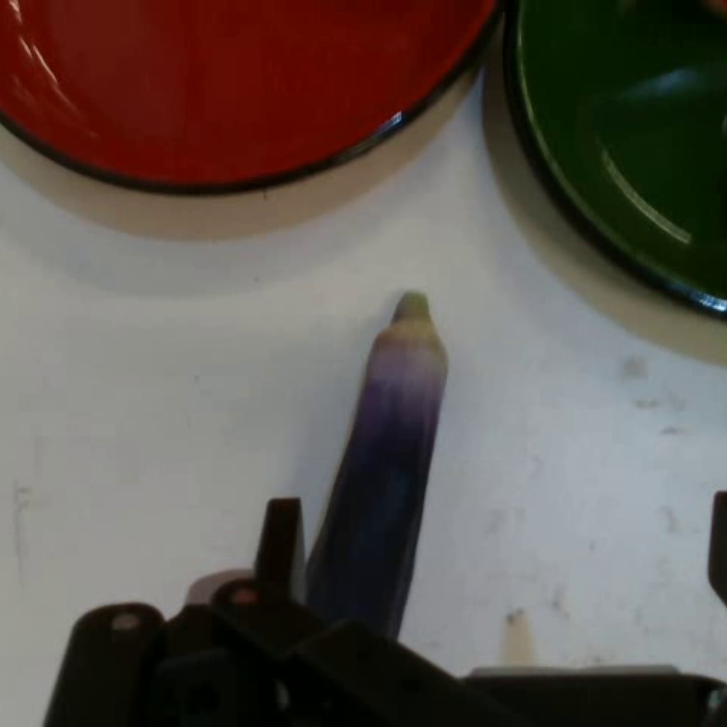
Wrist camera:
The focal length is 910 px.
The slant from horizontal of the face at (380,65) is 1 deg.
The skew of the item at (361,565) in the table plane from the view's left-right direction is 76 deg.
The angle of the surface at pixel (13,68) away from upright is 39 deg.
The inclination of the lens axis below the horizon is 74 deg.
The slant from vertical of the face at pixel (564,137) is 41 deg.
